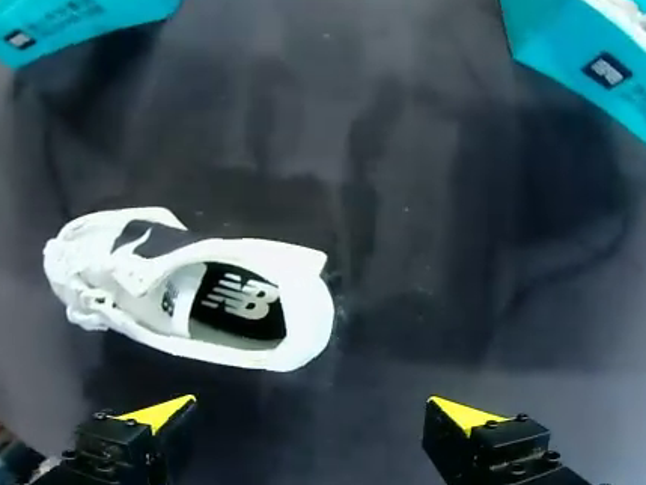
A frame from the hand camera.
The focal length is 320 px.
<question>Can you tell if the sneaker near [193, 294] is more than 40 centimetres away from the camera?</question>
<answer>No.</answer>
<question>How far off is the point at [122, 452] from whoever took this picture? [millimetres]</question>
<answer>Close to 55 millimetres.</answer>
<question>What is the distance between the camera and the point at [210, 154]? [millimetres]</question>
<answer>Its depth is about 280 millimetres.</answer>
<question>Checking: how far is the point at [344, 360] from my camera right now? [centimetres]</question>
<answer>Depth: 26.8 centimetres.</answer>
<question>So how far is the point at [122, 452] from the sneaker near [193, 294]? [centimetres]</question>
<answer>They're about 13.8 centimetres apart.</answer>
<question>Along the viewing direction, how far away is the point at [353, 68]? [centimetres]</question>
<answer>Around 28.2 centimetres.</answer>
